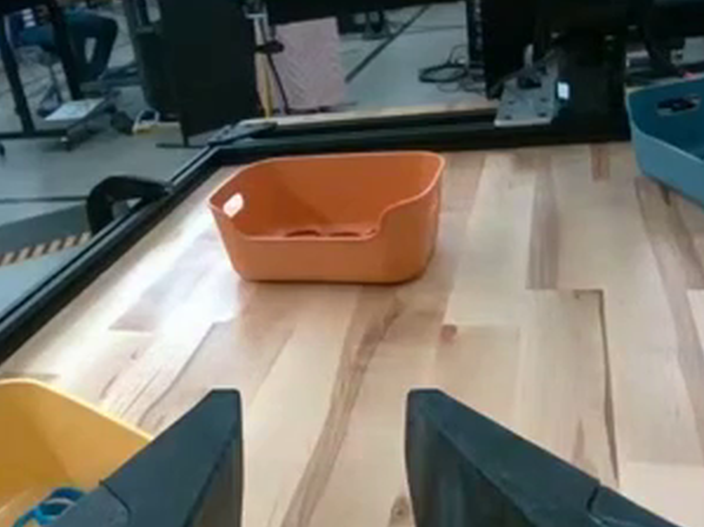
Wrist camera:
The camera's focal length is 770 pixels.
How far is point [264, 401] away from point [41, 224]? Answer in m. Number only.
3.27
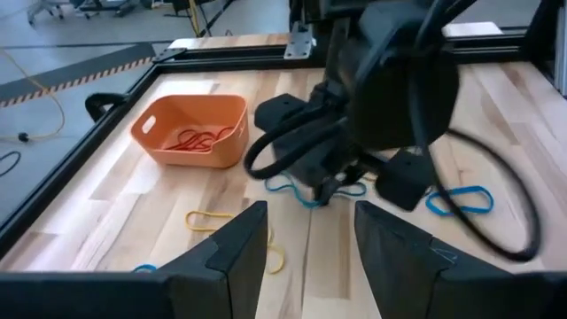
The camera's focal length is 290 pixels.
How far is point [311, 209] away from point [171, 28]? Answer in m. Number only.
3.63
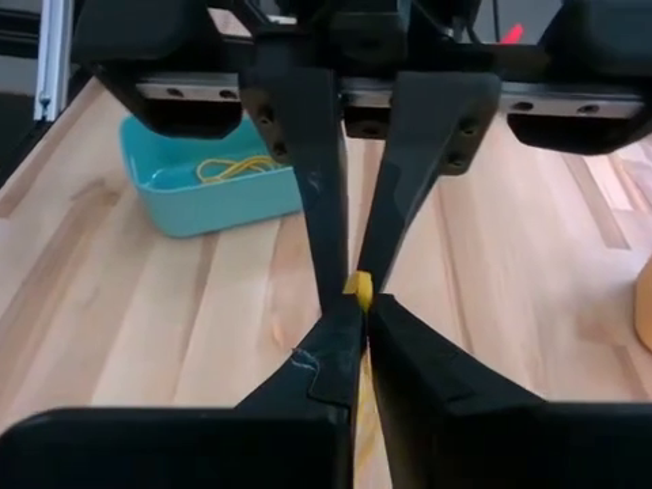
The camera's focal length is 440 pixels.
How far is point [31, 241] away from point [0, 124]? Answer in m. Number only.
0.17
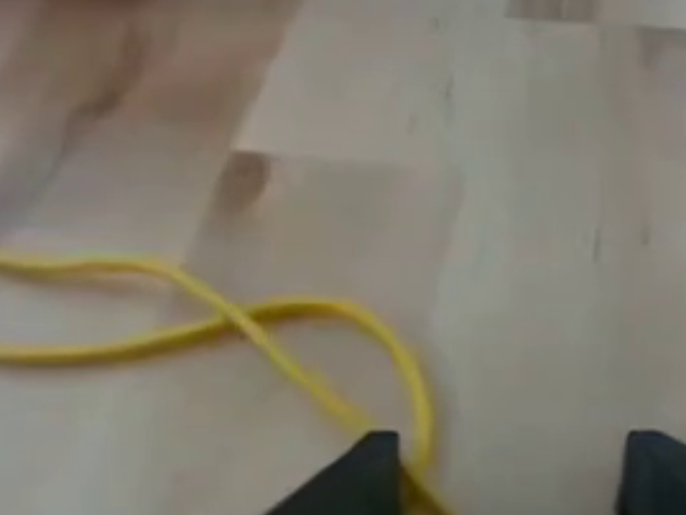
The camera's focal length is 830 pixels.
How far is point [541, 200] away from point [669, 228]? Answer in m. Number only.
0.02
